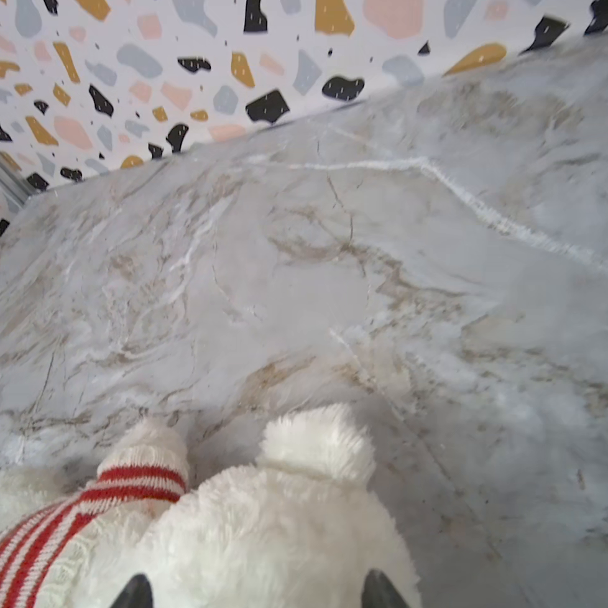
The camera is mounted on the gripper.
Operator: How far does the hand need to go straight ahead to be even with the red-and-white striped sweater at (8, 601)?
Options: 11.4 centimetres | 6.3 centimetres
Robot: 6.3 centimetres
Operator: how far in front of the tool tip is the teddy bear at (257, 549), along the approach
Options: 8.0 centimetres | 32.6 centimetres | 16.2 centimetres | 4.0 centimetres
Robot: 4.0 centimetres
Operator: What two moves in the plane perpendicular to the gripper's axis would put the TCP in line with the red-and-white striped sweater?
Options: right 11.2 centimetres, up 9.2 centimetres | right 11.2 centimetres, down 9.2 centimetres | left 11.2 centimetres, down 9.2 centimetres | left 11.2 centimetres, up 9.2 centimetres
Robot: left 11.2 centimetres, down 9.2 centimetres
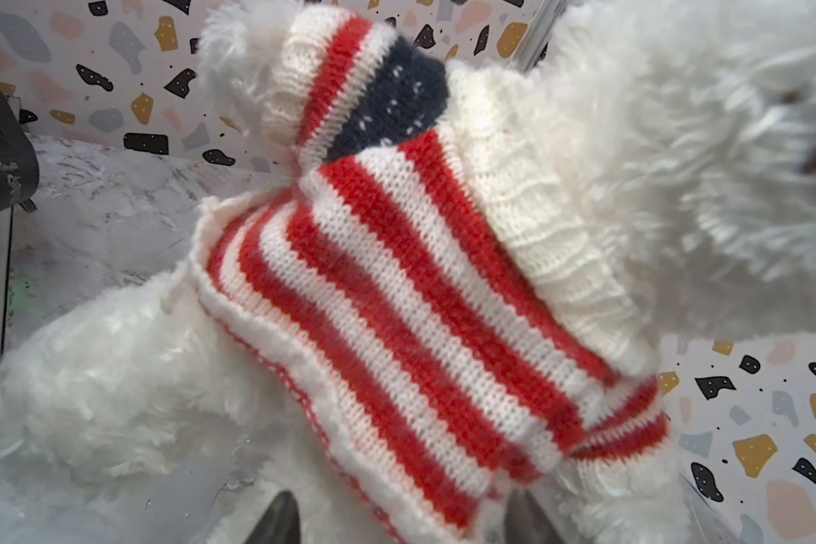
Operator: How far does the hand need to go straight ahead to be even with the teddy bear?
Robot: 2.0 centimetres
Operator: how far in front of the tool tip is the red-and-white striped sweater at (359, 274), along the approach
Options: 2.7 centimetres | 4.9 centimetres | 8.7 centimetres
Robot: 4.9 centimetres
Operator: What two moves in the plane perpendicular to the gripper's axis would put the TCP in line with the teddy bear?
Options: right 6.9 centimetres, down 6.4 centimetres | left 6.9 centimetres, up 6.4 centimetres | left 6.9 centimetres, down 6.4 centimetres | right 6.9 centimetres, up 6.4 centimetres
Robot: right 6.9 centimetres, up 6.4 centimetres
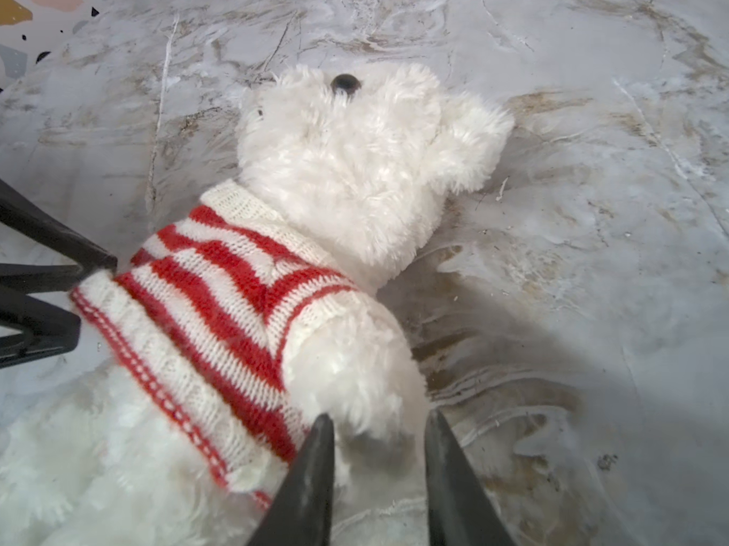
Operator: How far does the hand need to go straight ahead to be even with the teddy bear?
Options: 1.9 centimetres | 7.8 centimetres | 3.8 centimetres | 15.8 centimetres
Robot: 3.8 centimetres
Operator: how far in front of the tool tip is the red-and-white striped sweater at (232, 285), along the approach
Options: 0.7 centimetres | 1.4 centimetres | 5.2 centimetres | 2.7 centimetres
Robot: 5.2 centimetres
Operator: What two moves in the plane perpendicular to the gripper's axis would put the TCP in line with the red-and-white striped sweater?
Options: left 5.4 centimetres, up 0.7 centimetres | right 5.4 centimetres, up 0.7 centimetres
Robot: left 5.4 centimetres, up 0.7 centimetres
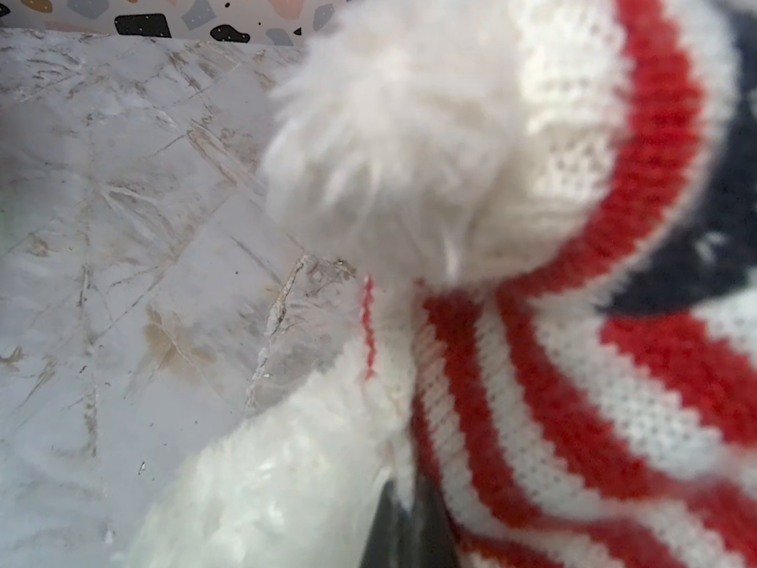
Operator: What two moves in the plane perpendicular to the gripper's axis would put the TCP in line with the teddy bear?
Options: right 3.3 centimetres, down 6.6 centimetres | right 3.3 centimetres, up 6.6 centimetres | left 3.3 centimetres, down 6.6 centimetres | left 3.3 centimetres, up 6.6 centimetres
Robot: right 3.3 centimetres, up 6.6 centimetres
